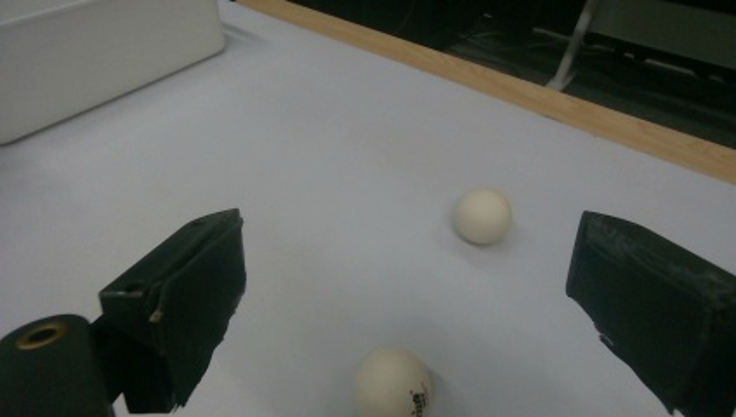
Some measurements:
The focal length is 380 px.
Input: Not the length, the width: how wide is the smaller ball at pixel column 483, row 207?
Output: Around 3.7 cm.
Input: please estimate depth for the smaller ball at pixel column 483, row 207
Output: Around 25.8 cm.
